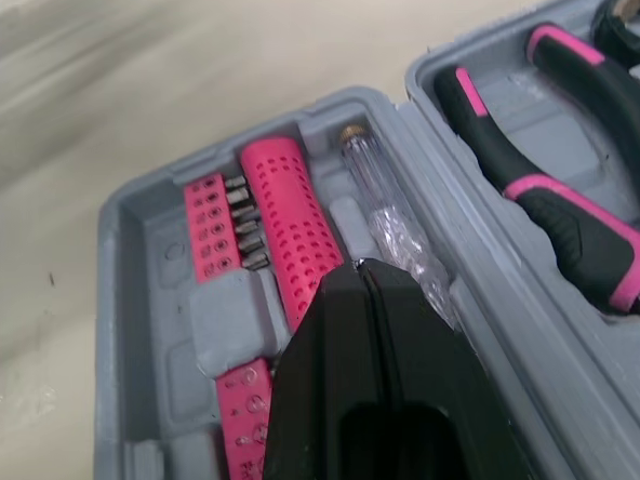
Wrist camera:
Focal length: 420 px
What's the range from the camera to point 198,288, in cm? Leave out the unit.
13.7
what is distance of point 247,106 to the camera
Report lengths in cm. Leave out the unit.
21.3
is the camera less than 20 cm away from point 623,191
Yes.
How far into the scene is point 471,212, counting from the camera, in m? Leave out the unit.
0.126
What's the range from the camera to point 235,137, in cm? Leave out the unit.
16.7
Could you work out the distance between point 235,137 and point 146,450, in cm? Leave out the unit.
11.1
